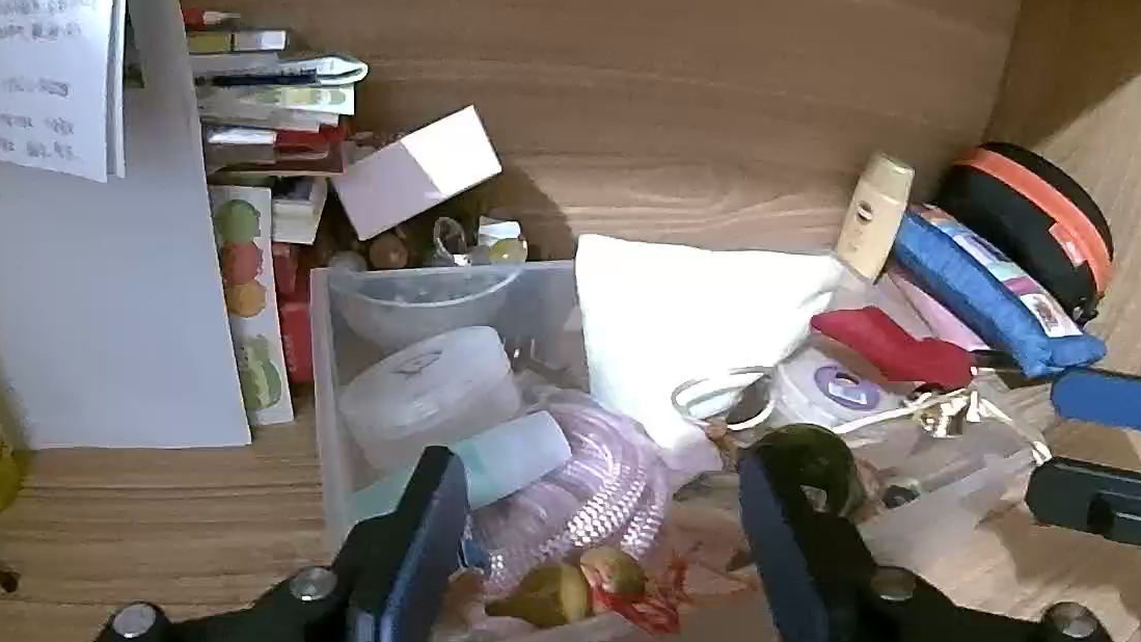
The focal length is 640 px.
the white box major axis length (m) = 0.070
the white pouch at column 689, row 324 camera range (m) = 0.235
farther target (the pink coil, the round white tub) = round white tub
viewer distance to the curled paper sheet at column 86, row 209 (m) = 0.167
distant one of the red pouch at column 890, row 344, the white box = white box
